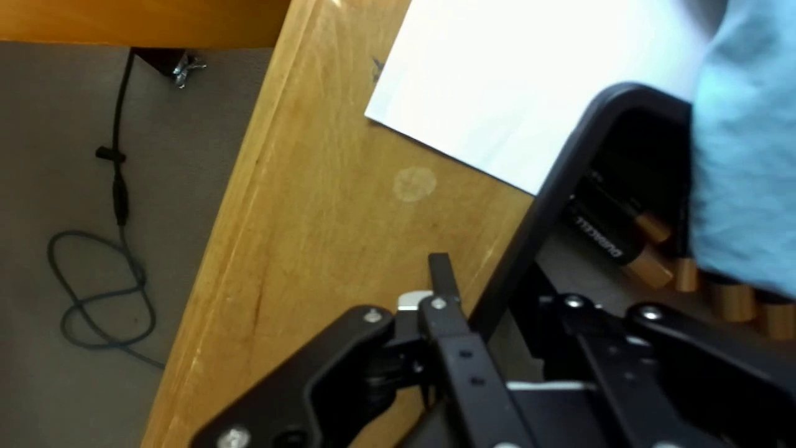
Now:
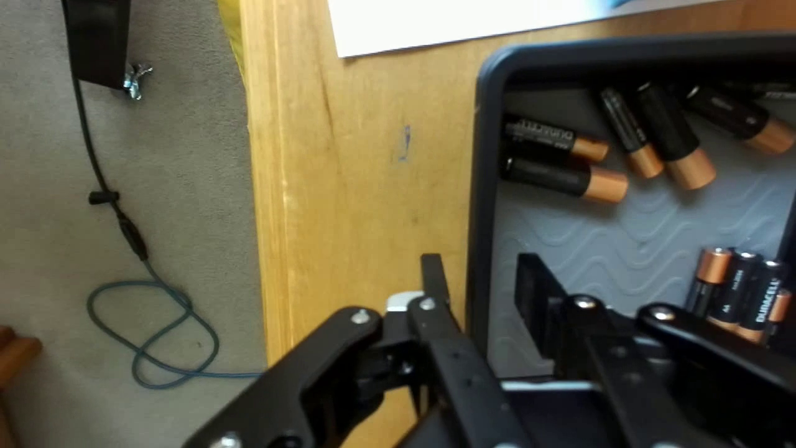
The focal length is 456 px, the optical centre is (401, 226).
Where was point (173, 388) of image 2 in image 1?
[91, 350]
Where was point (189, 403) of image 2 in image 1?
[100, 370]
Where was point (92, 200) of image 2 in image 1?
[98, 153]
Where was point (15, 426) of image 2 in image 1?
out of view
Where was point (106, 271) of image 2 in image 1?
[81, 219]
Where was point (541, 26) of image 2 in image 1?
hidden
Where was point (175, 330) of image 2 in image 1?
[119, 298]
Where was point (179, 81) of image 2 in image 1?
[224, 85]
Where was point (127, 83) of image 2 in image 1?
[176, 70]
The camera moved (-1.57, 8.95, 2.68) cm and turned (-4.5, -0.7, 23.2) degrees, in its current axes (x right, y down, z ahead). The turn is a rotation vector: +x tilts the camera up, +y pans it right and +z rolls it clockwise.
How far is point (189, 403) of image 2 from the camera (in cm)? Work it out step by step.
Same point in image 1: (100, 370)
Lens distortion: small
Corrected for the turn = (100, 370) rotated by (4.5, 0.7, -23.2) degrees = (188, 432)
Parallax in y = 432 - 403 = 29 px
Pixels from centre = 432 - 226 = 206 px
Depth = (focal length * move down - pixels from centre * move ahead) / parallax = (456 * 8.95 - 206 * 2.68) / 29 = (4081.2 - 552.08) / 29 = 3529.12 / 29 = 121.7 cm
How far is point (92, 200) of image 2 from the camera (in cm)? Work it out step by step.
Same point in image 1: (98, 153)
Lens distortion: small
Corrected for the turn = (98, 153) rotated by (4.5, 0.7, -23.2) degrees = (93, 242)
Parallax in y = 242 - 200 = 42 px
Pixels from centre = 242 - 226 = 16 px
Depth = (focal length * move down - pixels from centre * move ahead) / parallax = (456 * 8.95 - 16 * 2.68) / 42 = (4081.2 - 42.88) / 42 = 4038.32 / 42 = 96.2 cm
